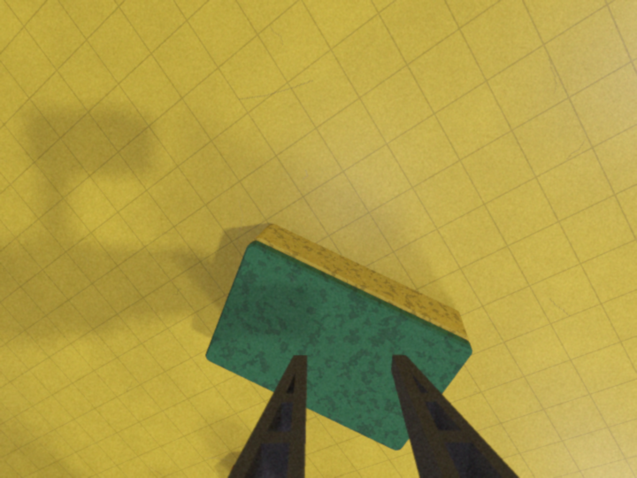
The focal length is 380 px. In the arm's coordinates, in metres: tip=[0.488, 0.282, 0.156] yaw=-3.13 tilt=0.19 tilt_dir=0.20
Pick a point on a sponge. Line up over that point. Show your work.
Sponge: at (334, 332)
Going straight down, the gripper lands at: (366, 253)
Offset right in the image: about -0.010 m
Offset up in the image: about -0.025 m
Image right, in the arm's axes = (cos(yaw), sin(yaw)) = (cos(-3.13), sin(-3.13)) = (-1.000, -0.012)
Image up, in the arm's axes = (-sin(yaw), cos(yaw)) = (0.012, -1.000)
Move = offset right * image right + offset up * image up = -0.010 * (-1.000, -0.012) + (-0.025) * (0.012, -1.000) = (0.010, 0.025) m
Target = tip + move = (0.488, 0.282) + (0.010, 0.025) = (0.498, 0.307) m
Length of the move = sqrt(0.010^2 + 0.025^2) = 0.027 m
Already lined up (within 0.02 m)? 0.027 >= 0.02, so no
